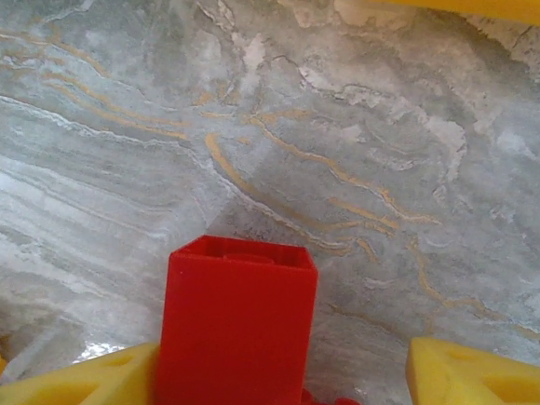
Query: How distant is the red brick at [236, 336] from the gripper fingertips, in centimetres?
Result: Approximately 2.6 centimetres.
